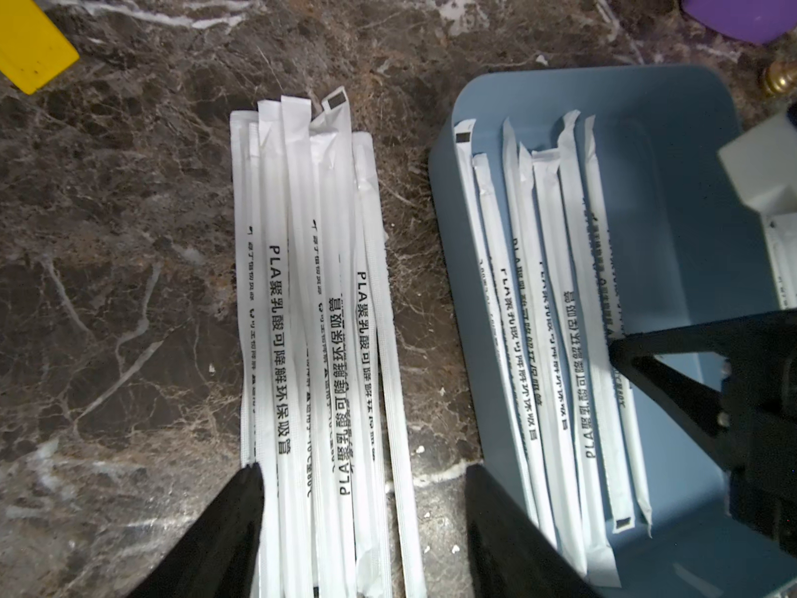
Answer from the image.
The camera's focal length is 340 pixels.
Prompt: Left of the end effector or right of it, where's the yellow block?
Response: To line up with the yellow block, the gripper must shift left.

Prompt: Should the gripper go up or down in the onboard camera view so it's aimed squarely at the yellow block?
Response: To point straight at the yellow block, the robot's hand shifts in its camera picture up.

Prompt: Tell me how far into the scene the yellow block sits, measured from the camera.
Response: The depth of the yellow block is 13.9 cm.

